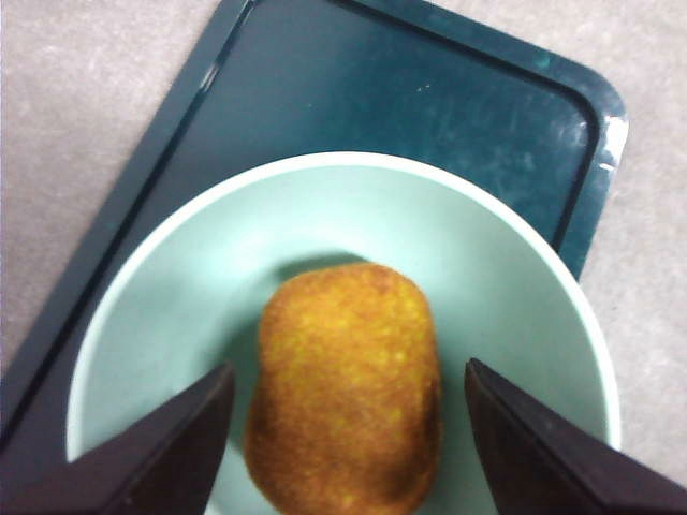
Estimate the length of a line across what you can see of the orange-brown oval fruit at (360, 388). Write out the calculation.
True size ≈ 5.0 cm
Endpoints: (253, 388), (440, 388)
Size in the image = 440 - 253 = 187 px
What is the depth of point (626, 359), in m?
0.17
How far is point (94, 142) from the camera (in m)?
0.19
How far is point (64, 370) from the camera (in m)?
0.17
